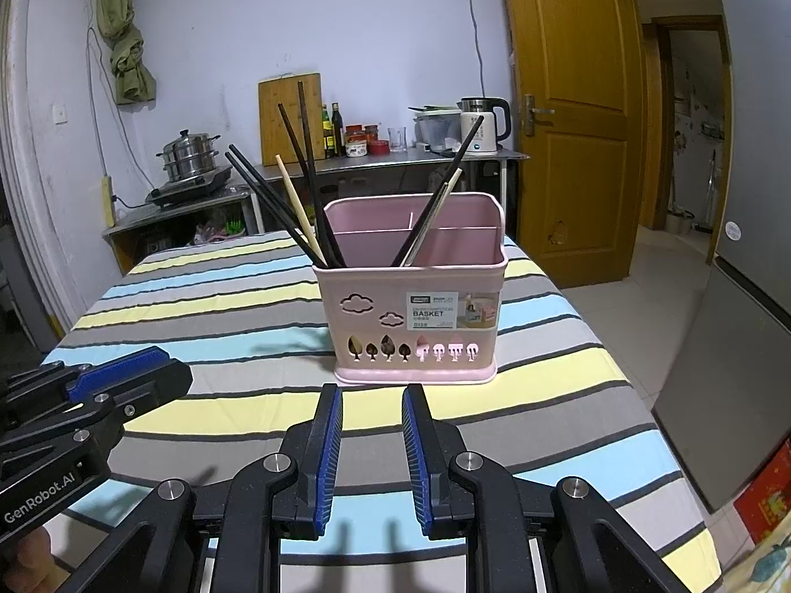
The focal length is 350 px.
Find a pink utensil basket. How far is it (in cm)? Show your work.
Location: (416, 311)
Edge pixels: (320, 289), (501, 287)
Size in the image = sqrt((501 - 320)^2 + (289 - 287)^2) = 181 px
Real size ≈ 13.5 cm
Depth = focal length * real size / size in the image = 350 * 13.5 / 181 = 26.1 cm
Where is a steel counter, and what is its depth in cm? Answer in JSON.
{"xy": [428, 159], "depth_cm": 124.9}
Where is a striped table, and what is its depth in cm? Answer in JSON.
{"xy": [235, 323], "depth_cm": 40.8}
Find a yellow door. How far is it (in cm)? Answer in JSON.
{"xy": [571, 95], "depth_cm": 116.3}
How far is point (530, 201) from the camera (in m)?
1.42
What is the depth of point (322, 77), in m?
1.41
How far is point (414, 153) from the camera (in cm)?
141.7
